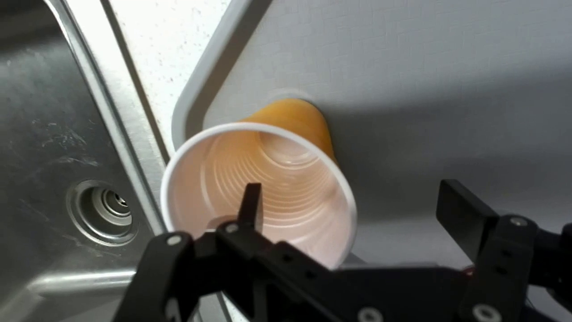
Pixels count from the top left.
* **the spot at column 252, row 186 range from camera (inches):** 6.0
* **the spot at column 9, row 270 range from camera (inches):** 21.0
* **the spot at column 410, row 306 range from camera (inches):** 3.1
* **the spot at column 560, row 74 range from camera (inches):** 8.5
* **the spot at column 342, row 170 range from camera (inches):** 10.4
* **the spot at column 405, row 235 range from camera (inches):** 11.0
